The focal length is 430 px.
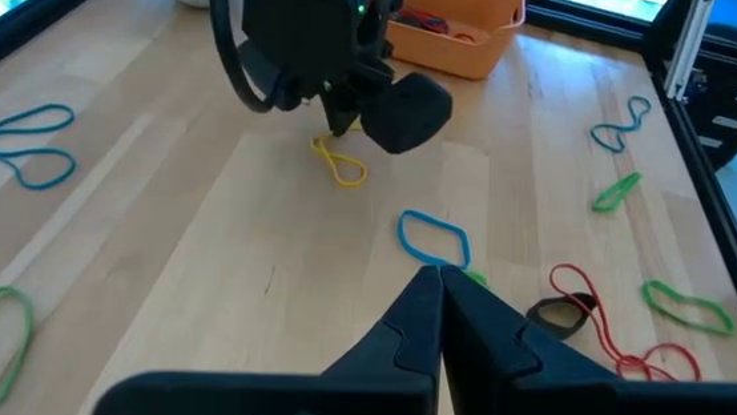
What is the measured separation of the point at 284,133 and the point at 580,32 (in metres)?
0.485

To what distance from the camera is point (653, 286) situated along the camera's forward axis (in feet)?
1.174

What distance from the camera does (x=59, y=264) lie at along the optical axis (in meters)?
0.300

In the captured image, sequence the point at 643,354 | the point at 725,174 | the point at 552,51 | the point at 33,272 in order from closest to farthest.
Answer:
the point at 33,272 → the point at 643,354 → the point at 552,51 → the point at 725,174

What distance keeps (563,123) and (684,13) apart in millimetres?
280

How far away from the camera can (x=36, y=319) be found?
0.275 metres

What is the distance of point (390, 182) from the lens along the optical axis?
1.278 feet

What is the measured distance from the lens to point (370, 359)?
0.061 metres

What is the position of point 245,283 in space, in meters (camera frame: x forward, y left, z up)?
(0.309, 0.087, -0.054)

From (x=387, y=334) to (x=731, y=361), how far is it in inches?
15.46

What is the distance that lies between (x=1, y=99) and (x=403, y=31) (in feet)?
1.256

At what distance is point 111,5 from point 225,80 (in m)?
0.183

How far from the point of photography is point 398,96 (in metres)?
0.329

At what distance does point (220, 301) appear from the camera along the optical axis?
0.299 meters

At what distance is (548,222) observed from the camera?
1.270 feet

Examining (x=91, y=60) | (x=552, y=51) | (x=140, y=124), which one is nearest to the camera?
(x=140, y=124)

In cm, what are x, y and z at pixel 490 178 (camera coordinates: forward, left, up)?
(41.1, -11.8, 2.8)

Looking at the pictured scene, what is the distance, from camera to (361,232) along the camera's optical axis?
1.155ft

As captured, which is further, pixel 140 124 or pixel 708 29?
pixel 708 29

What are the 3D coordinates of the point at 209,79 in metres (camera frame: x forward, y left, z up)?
(0.444, 0.161, 0.131)

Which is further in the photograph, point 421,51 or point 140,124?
point 421,51

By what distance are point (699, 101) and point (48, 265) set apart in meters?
0.836
